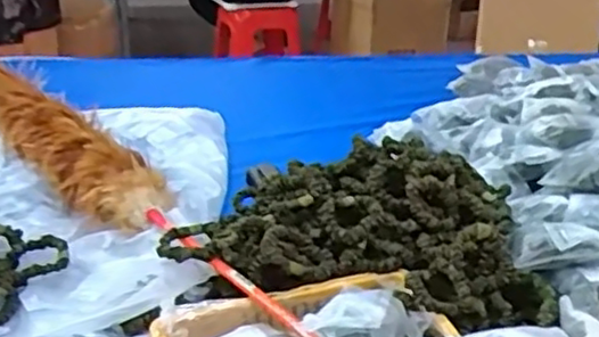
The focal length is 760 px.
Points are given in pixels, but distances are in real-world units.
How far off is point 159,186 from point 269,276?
21.2cm

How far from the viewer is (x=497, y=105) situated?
1233 mm

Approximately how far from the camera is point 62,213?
3.184ft

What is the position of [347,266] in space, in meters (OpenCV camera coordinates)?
(0.049, 0.099, 0.768)

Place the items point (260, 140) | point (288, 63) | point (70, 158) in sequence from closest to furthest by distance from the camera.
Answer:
point (70, 158), point (260, 140), point (288, 63)

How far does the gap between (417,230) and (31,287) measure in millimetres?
406

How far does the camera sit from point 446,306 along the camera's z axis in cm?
71.8

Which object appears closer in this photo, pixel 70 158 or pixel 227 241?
pixel 227 241

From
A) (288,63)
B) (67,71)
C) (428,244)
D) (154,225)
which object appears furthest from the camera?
(288,63)

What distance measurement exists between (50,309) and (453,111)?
0.766m

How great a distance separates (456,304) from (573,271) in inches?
5.52

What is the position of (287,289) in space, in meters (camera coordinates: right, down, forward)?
(-0.011, 0.119, 0.749)

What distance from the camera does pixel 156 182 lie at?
2.936 ft

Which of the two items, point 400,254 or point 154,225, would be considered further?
point 154,225

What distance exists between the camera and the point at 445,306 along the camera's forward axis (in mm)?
718

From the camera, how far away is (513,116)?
1.192m

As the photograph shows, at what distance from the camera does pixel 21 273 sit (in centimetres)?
82.1

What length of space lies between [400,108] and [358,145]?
509 millimetres

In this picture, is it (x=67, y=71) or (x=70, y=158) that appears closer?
(x=70, y=158)

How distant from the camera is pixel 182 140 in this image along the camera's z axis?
45.01 inches

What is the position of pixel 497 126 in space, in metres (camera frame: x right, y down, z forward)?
(0.300, -0.063, 1.142)

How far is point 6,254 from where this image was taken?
0.861m

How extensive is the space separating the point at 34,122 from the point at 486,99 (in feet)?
2.304
